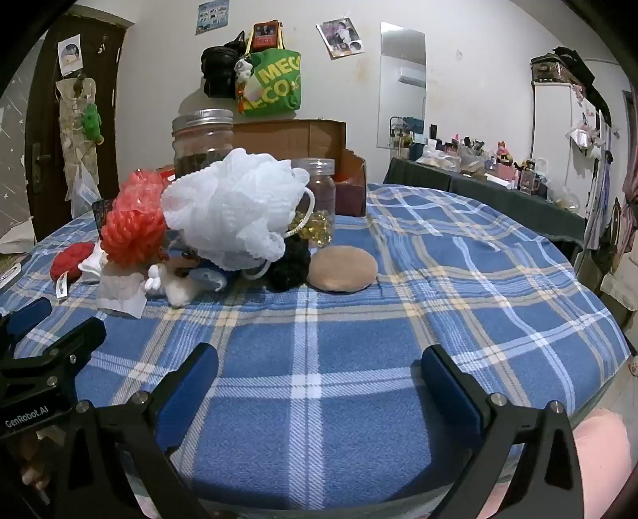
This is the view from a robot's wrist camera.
Prompt: How far apart, point to point, are the tan round puff near [343, 268] and the cloth near [478, 280]?
Response: 0.119 m

Prompt: How far apart, point to point, are the spot at pixel [172, 413] and the black fluffy ball near [291, 262]?
Response: 0.114 m

Prompt: How far apart, point to point, are the pouf near [235, 208] and the spot at pixel [145, 250]?
Response: 0.081 m

Prompt: How far apart, point to point, are the spot at pixel [294, 300] and the spot at pixel [413, 180]?
Response: 1.074 m

